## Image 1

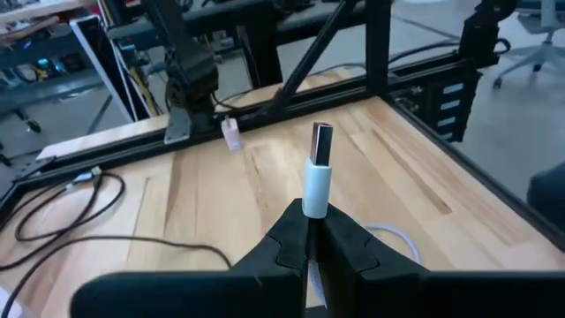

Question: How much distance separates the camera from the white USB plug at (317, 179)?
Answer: 89 millimeters

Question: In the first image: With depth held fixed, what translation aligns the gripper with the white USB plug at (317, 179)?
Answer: 0 millimeters right, then 20 millimeters up

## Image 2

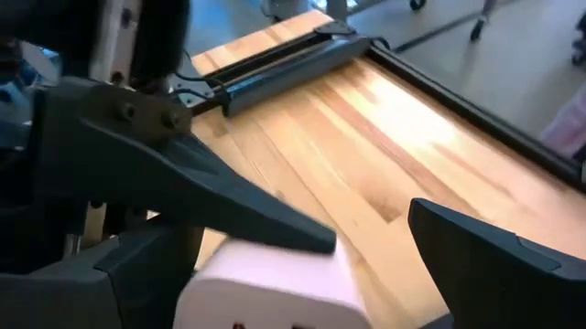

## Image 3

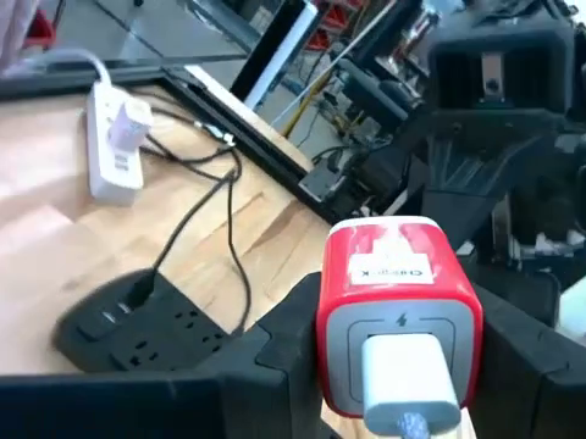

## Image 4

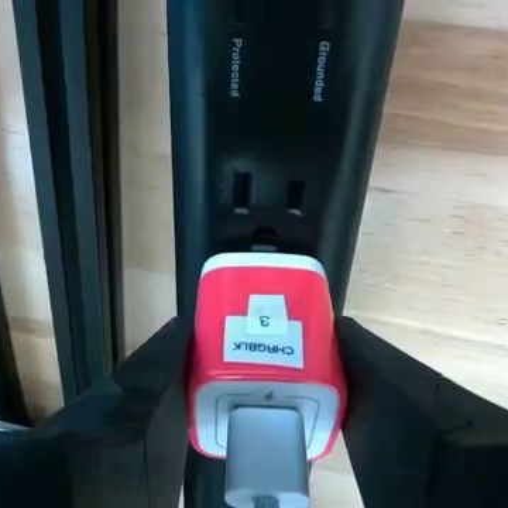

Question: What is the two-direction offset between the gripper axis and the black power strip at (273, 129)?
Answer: 1 millimeter right, then 48 millimeters up

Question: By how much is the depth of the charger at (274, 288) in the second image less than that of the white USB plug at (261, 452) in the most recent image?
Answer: 21 millimeters

